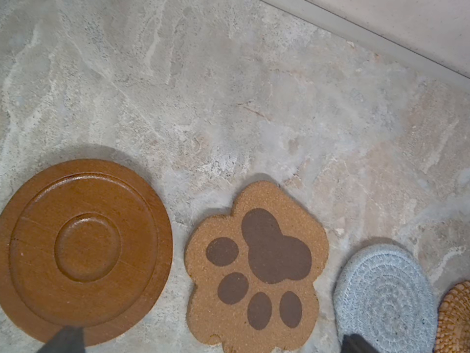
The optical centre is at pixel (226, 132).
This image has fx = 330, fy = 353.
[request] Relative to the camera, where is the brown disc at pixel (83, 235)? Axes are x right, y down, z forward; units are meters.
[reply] -0.087, 0.052, 0.215
